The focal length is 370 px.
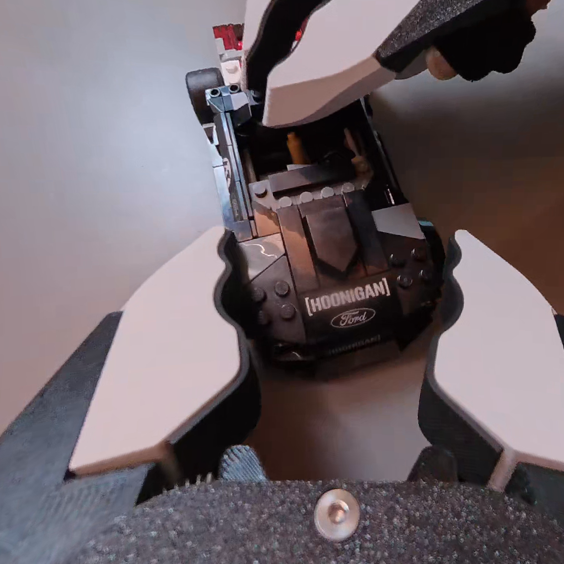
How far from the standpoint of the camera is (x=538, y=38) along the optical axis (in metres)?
0.176

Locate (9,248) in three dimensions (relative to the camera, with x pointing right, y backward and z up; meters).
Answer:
(-0.108, -0.176, 0.015)

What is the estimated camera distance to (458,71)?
4.04 inches

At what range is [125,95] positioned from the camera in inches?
7.64

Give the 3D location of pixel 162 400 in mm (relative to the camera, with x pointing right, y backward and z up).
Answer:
(-20, -74, -21)

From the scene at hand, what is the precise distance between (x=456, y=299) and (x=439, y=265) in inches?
1.63

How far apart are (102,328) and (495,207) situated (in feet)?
0.511

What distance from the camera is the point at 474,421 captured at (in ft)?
0.202

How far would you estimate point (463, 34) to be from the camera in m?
0.092

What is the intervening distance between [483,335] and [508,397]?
0.052ft

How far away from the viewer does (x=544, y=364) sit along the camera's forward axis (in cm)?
6.9

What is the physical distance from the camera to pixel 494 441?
0.059 m

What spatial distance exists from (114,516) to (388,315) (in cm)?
8.7

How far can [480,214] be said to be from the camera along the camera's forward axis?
0.154m

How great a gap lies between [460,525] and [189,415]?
0.045 m

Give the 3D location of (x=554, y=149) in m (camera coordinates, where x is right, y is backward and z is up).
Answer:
(0.134, -0.158, 0.065)

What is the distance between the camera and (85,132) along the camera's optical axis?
0.190m

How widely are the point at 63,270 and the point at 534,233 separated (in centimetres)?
20.1
